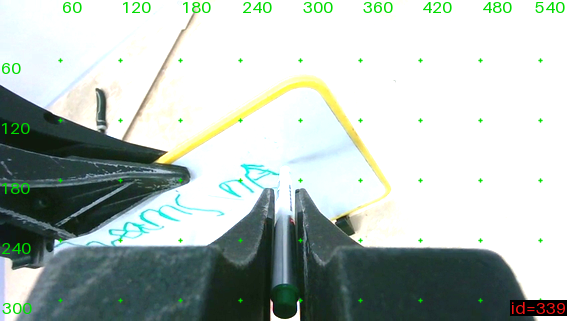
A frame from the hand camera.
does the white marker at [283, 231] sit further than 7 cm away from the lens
Yep.
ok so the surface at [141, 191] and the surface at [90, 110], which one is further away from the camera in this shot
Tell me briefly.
That would be the surface at [90, 110].
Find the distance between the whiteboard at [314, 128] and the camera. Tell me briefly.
Close to 19.2 cm.
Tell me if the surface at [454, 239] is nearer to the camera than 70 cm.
Yep.
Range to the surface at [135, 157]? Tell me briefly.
Its depth is about 18.3 cm.
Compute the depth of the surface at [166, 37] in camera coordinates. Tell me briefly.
52.5 cm or so.
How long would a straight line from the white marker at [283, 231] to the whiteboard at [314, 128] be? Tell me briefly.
9.7 cm or so.
